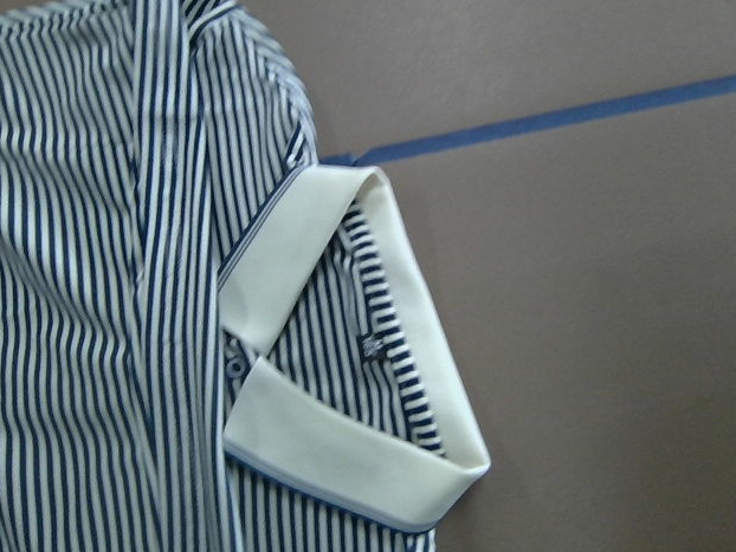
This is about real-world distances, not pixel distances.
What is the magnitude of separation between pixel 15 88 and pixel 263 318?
0.663ft

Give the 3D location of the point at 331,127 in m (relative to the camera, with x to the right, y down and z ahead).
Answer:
(-0.020, -0.083, 0.305)

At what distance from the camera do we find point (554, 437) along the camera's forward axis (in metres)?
0.27

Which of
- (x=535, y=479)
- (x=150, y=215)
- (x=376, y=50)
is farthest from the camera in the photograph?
(x=376, y=50)

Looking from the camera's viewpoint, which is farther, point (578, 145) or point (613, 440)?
point (578, 145)

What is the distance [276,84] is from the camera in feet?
0.99

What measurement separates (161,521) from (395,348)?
14.0cm

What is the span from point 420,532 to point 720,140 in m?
0.26

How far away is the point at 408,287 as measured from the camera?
11.03 inches

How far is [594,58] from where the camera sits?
30.4 centimetres

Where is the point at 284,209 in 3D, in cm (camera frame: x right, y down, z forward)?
(-4.4, -3.5, 28.7)

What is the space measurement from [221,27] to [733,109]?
28.7 centimetres

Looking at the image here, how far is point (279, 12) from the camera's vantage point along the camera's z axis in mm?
319

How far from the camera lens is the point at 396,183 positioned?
29.7 cm

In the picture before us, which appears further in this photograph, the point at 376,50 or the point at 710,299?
the point at 376,50

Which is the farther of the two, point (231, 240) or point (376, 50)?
point (376, 50)

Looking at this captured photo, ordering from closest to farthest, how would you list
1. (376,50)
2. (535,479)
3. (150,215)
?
(535,479) < (150,215) < (376,50)

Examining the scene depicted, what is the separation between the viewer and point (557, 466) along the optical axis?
0.881 ft

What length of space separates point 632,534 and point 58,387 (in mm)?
293

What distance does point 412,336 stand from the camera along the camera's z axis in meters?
0.28

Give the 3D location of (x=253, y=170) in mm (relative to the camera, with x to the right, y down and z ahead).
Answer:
(-61, -57, 295)

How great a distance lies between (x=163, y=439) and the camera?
0.27 metres

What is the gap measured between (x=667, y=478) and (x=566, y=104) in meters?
0.20
